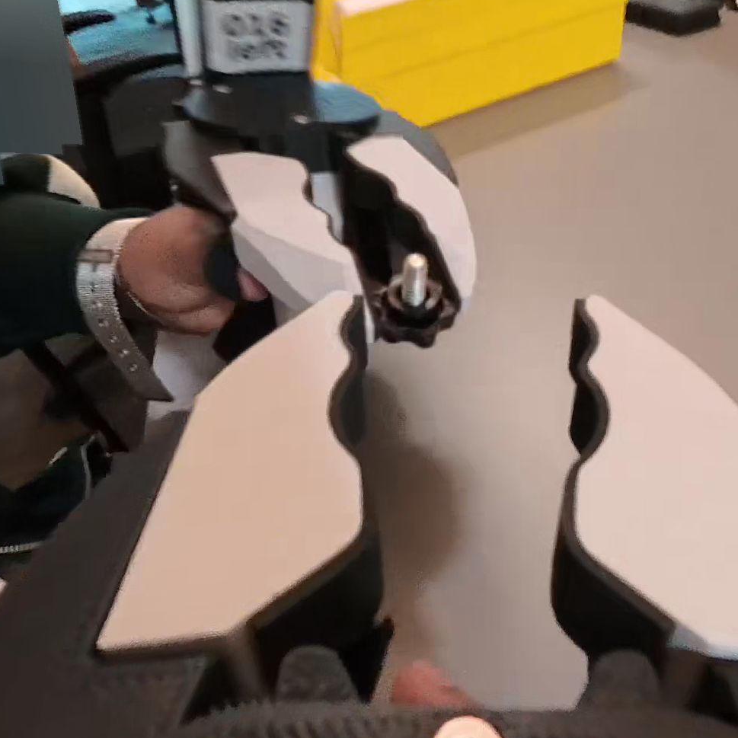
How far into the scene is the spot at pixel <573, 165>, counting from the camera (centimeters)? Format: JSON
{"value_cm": 41.5}

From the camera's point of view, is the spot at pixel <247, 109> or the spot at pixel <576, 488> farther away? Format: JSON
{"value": "spot at pixel <247, 109>"}

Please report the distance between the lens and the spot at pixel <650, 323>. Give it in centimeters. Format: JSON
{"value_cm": 28.2}

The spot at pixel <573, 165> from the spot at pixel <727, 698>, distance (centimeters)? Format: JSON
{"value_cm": 41.7}

